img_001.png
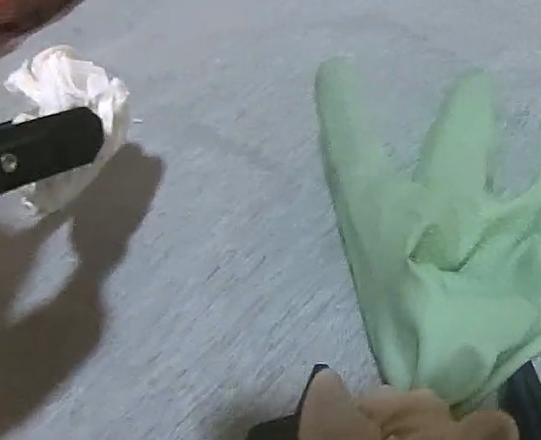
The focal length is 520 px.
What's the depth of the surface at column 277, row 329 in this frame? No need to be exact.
15 centimeters
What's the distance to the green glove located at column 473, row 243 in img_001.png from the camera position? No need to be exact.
14 centimeters
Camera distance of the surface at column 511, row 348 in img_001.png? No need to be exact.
11 centimeters
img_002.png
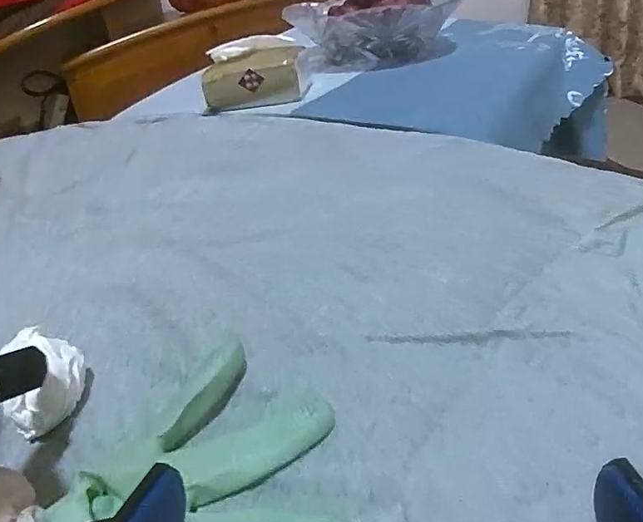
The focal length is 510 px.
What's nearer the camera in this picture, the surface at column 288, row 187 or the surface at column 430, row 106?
the surface at column 288, row 187
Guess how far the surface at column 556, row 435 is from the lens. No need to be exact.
18 centimeters
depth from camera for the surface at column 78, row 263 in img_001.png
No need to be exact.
21 centimeters
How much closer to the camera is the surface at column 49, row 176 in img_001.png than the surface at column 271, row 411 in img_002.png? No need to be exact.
6 centimeters
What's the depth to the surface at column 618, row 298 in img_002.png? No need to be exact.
23 centimeters
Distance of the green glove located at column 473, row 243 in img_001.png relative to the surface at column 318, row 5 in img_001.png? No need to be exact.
21 centimeters
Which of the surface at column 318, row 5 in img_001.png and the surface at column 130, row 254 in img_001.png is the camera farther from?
the surface at column 318, row 5 in img_001.png
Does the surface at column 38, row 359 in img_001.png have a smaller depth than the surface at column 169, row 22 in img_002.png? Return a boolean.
true
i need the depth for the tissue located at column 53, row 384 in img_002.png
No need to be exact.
22 centimeters
